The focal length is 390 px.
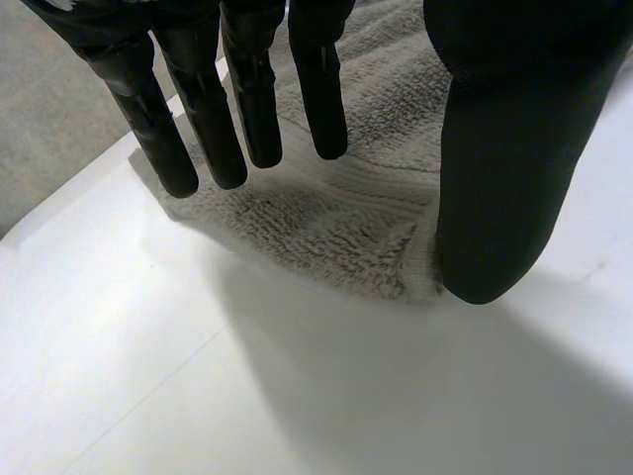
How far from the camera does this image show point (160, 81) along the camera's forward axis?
0.59m

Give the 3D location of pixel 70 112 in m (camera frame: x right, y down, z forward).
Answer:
(-0.358, -0.186, 0.558)

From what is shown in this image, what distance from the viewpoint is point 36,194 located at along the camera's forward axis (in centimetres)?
57.8

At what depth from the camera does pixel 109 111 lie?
0.58 m

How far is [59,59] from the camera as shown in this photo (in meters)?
0.53

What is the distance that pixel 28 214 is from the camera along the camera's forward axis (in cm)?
57.5

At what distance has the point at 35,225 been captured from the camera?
50.1 cm

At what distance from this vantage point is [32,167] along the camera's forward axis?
563 millimetres

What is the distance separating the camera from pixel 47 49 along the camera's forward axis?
518 mm

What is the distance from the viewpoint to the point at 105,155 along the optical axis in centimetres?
56.7
